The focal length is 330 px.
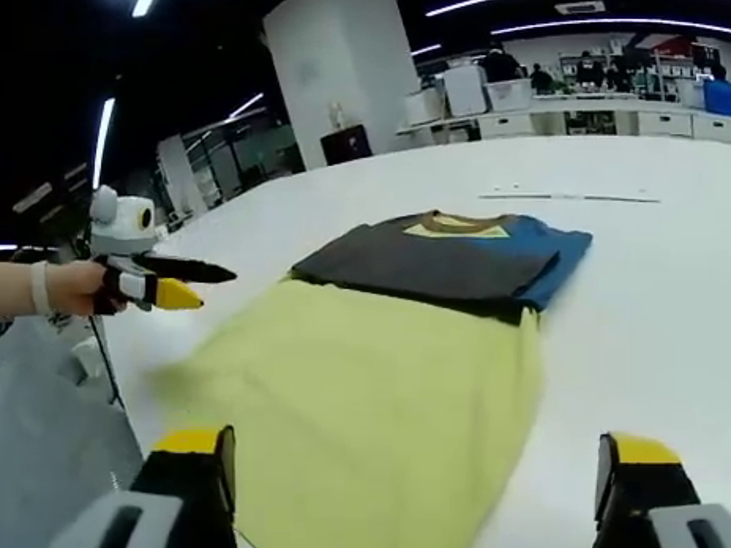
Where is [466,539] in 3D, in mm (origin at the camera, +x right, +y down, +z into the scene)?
(43, 127, 116)

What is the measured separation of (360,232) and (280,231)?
28.2 centimetres

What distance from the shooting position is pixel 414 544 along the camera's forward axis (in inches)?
4.66

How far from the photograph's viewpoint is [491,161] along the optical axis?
0.70 meters

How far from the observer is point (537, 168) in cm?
57.8

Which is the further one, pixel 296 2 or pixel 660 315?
pixel 296 2

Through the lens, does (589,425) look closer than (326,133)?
Yes

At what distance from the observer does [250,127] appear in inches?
192.63

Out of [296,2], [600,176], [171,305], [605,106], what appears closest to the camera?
[171,305]

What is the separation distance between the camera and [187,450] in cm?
8.1

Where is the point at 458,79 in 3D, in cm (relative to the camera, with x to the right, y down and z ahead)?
(64.2, -144.4, 209.2)

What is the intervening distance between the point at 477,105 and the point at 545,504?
8.310 feet

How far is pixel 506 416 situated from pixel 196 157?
6306mm

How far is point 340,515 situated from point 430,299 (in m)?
0.20

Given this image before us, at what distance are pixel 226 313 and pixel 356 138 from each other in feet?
8.22

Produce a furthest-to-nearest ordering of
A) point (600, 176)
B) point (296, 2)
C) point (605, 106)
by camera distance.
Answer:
point (296, 2) → point (605, 106) → point (600, 176)

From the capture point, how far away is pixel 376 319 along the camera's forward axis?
0.29m

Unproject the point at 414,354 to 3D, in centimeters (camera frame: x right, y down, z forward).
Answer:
(3.5, 6.0, 23.9)

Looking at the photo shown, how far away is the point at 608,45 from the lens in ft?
11.24

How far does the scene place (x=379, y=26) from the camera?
259.5cm

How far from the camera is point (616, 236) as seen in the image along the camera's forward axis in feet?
0.95

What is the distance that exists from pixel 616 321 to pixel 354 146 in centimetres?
271.2

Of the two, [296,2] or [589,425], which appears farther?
[296,2]
